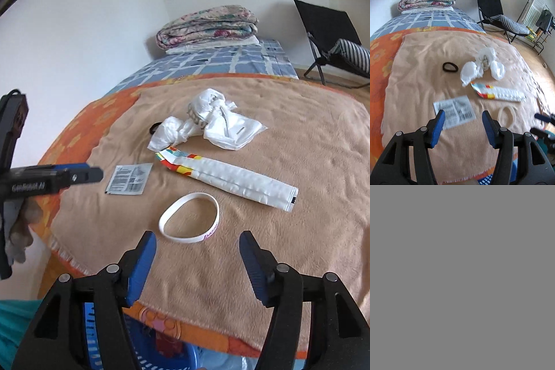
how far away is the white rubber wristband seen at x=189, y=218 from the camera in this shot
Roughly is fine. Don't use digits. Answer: two hundred four millimetres
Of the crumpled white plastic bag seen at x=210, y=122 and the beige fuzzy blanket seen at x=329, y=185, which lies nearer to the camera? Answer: the beige fuzzy blanket
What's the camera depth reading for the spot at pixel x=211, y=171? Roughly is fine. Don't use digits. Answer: two hundred twenty-three millimetres
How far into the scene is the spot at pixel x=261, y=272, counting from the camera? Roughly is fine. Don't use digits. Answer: seventy-one millimetres
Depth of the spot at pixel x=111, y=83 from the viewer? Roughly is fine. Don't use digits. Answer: eight hundred ninety-five millimetres
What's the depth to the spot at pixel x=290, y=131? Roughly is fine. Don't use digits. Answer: two hundred forty millimetres
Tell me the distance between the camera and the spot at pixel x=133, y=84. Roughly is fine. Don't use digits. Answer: seven hundred fifty-eight millimetres
